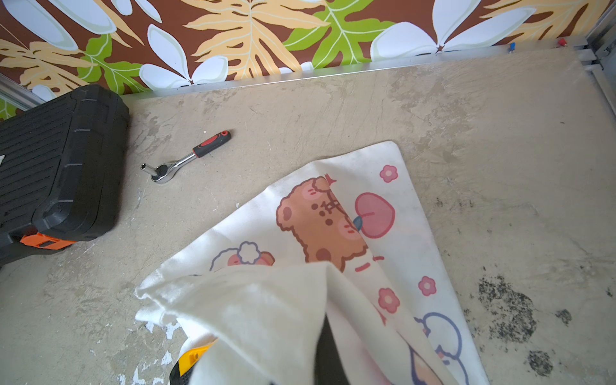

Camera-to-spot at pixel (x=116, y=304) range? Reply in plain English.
The camera sees the spot at pixel (x=116, y=304) at a depth of 0.312 meters.
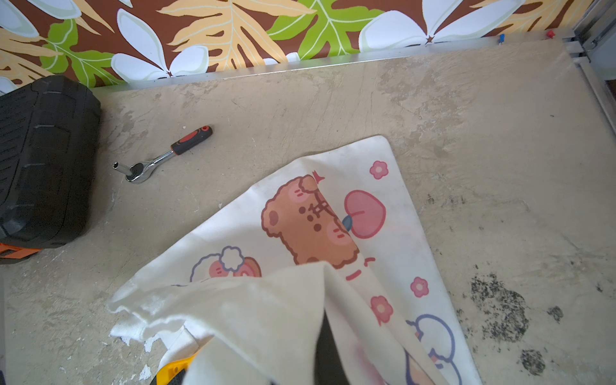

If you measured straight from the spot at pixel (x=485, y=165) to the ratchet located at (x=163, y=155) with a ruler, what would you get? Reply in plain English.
The actual distance between the spot at pixel (x=485, y=165) and the ratchet located at (x=163, y=155) is close to 0.460 meters.
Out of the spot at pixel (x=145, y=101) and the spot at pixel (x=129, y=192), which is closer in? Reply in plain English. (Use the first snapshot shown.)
When the spot at pixel (x=145, y=101) and the spot at pixel (x=129, y=192) are compared by distance to the camera, the closer is the spot at pixel (x=129, y=192).
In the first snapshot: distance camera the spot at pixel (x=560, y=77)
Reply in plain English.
The spot at pixel (x=560, y=77) is at a depth of 0.297 meters.
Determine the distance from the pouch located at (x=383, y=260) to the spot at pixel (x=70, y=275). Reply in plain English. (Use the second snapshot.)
The estimated distance from the spot at pixel (x=70, y=275) to the pouch located at (x=383, y=260) is 0.440 meters.
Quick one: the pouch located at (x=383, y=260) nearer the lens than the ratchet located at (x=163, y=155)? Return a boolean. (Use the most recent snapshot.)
true
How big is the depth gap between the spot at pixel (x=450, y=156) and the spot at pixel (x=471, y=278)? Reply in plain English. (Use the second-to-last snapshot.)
From the camera, the spot at pixel (x=450, y=156) is more distant than the spot at pixel (x=471, y=278) by 0.053 meters.
